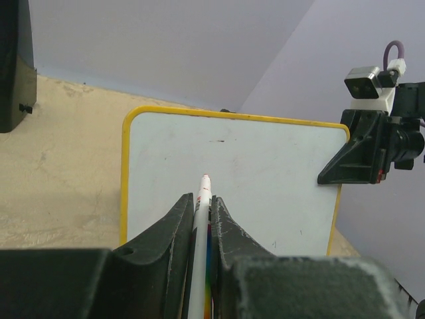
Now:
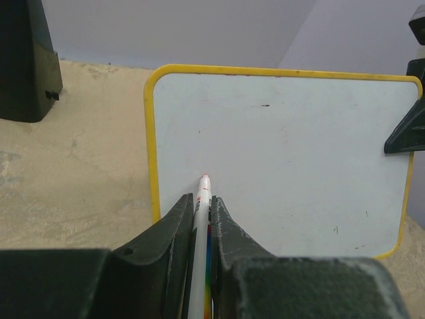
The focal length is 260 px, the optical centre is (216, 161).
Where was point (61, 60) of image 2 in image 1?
[37, 75]
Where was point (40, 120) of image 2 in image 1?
[9, 131]
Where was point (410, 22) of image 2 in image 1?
[345, 80]
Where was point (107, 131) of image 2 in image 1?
[77, 148]
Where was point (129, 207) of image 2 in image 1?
[94, 222]
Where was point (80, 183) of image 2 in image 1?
[47, 196]
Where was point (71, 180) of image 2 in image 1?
[37, 192]
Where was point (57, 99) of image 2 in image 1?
[30, 112]
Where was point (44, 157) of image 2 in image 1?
[10, 167]
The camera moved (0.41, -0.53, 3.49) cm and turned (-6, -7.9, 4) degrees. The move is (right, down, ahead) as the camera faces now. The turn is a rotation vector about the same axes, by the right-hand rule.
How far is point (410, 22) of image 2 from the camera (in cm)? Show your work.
Match in image 1: (345, 80)
Lens distortion: small
Without the rotation = (345, 80) rotated by (6, 7.9, -4) degrees = (392, 29)
Disparity in x = 392 - 410 = -18 px
Pixels from centre = 392 - 216 = 176 px
Depth = (focal length · move right - pixels from centre · move ahead) / disparity = (260 · 0.41 - 176 · 3.49) / (-18) = (106.6 - 614.24) / (-18) = -507.64 / (-18) = 28.2 cm
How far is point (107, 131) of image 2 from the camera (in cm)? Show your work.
Match in image 1: (77, 148)
Lens distortion: small
Without the rotation = (77, 148) rotated by (6, 7.9, -4) degrees = (118, 130)
Disparity in x = 118 - 107 = 11 px
Pixels from centre = 118 - 216 = -98 px
Depth = (focal length · move right - pixels from centre · move ahead) / disparity = (260 · 0.41 - (-98) · 3.49) / 11 = (106.6 - (-342.02)) / 11 = 448.62 / 11 = 40.8 cm
